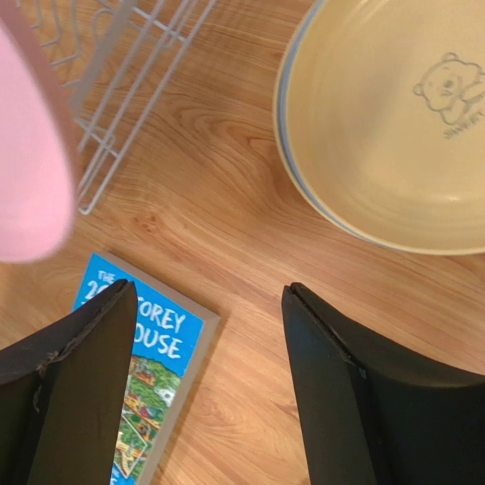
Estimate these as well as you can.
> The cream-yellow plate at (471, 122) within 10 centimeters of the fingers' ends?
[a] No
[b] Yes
a
